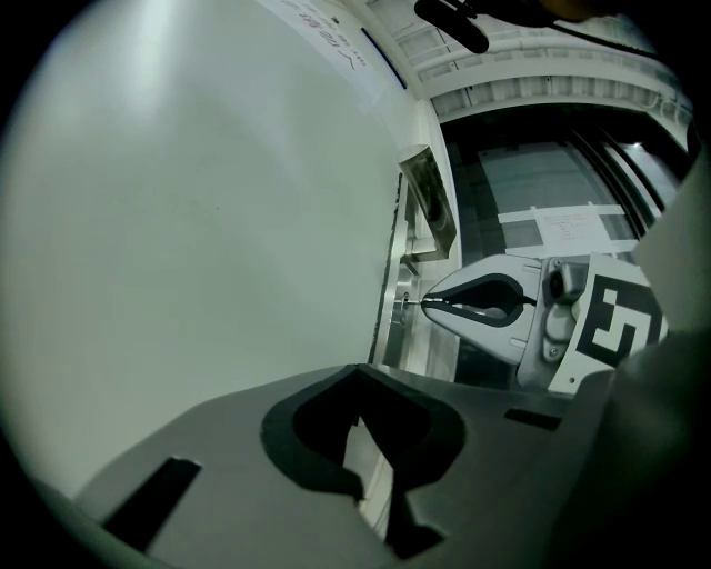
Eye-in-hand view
Prompt: Find the real distance, not the image one, between the key at x=411, y=301 and the point at x=418, y=268. Give it in m.
Response: 0.051 m

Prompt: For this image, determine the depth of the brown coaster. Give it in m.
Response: not found

